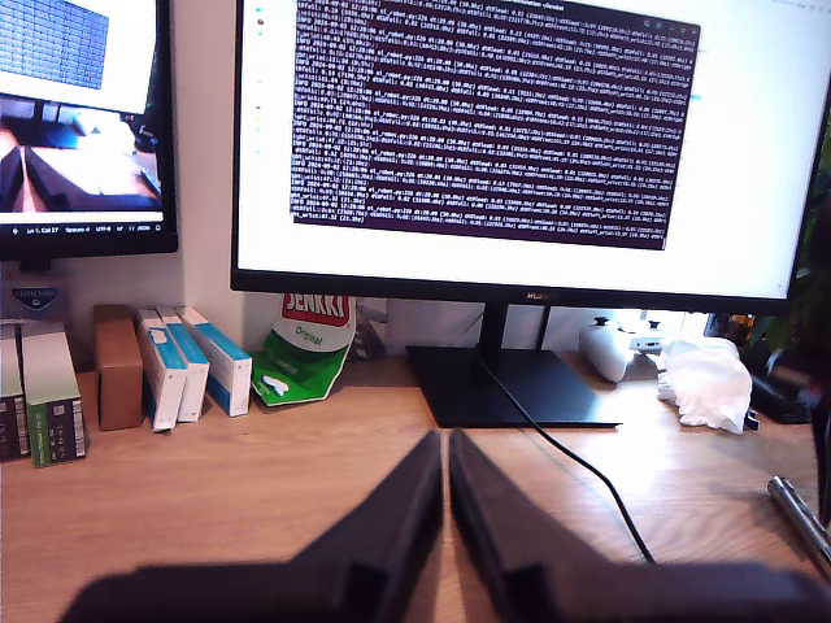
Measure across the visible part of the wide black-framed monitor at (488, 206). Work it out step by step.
Actual size ≈ 54.4 cm
Edge pixels: (234, 206), (804, 206)
Size in pixels = 804 - 234 = 570 px
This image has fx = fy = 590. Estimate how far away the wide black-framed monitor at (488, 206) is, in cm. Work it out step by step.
Depth = focal length · actual size / size in pixels = 590 · 54.4 / 570 = 56.3 cm
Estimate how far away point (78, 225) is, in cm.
47.5
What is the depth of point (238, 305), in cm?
62.0
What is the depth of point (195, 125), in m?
0.566
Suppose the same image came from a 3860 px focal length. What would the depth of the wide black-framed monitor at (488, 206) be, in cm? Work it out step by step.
Depth = focal length · actual size / size in pixels = 3860 · 54.4 / 570 = 368.4 cm
